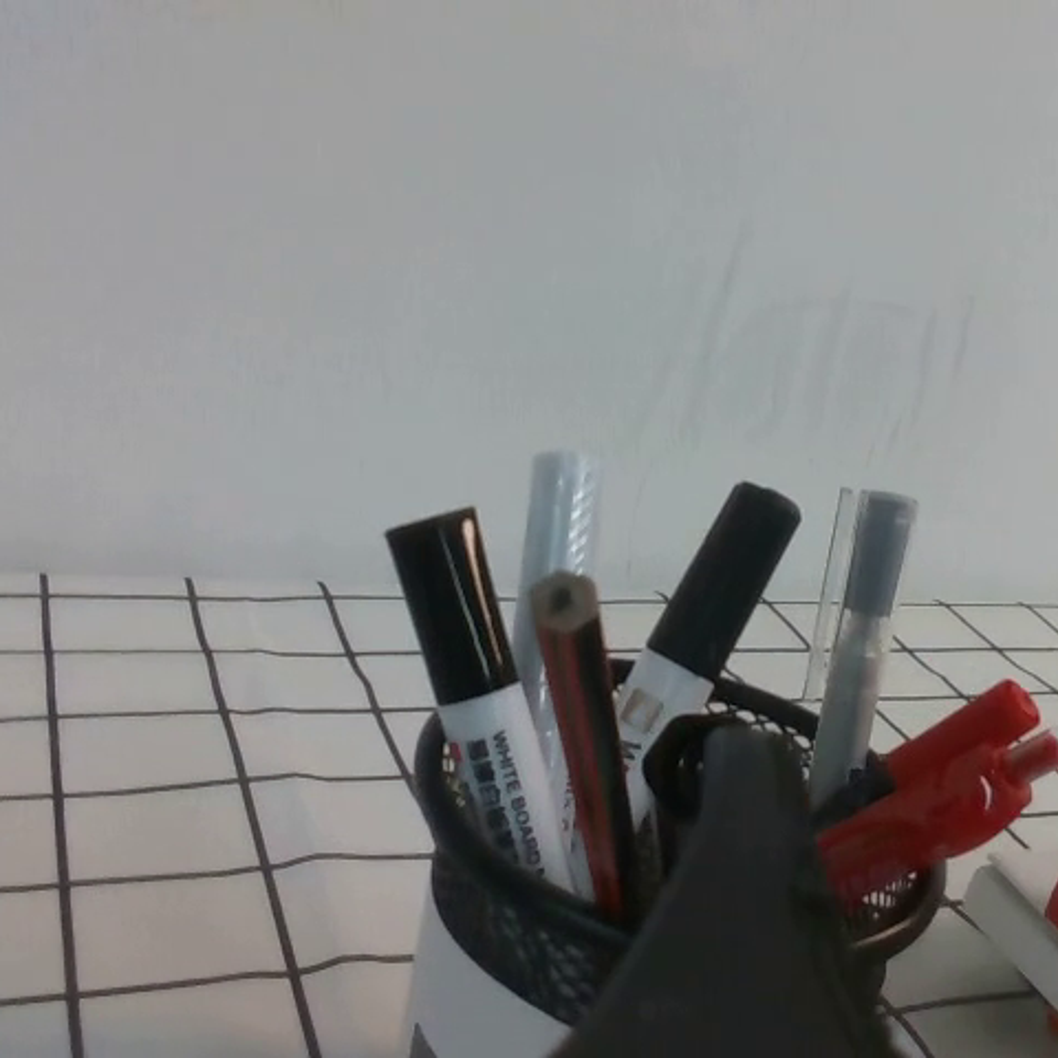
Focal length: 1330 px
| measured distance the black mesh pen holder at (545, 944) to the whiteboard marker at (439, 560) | 6.3 centimeters |
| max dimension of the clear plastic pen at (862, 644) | 5.6 centimeters |
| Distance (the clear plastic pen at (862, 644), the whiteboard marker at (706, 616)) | 3.0 centimeters |
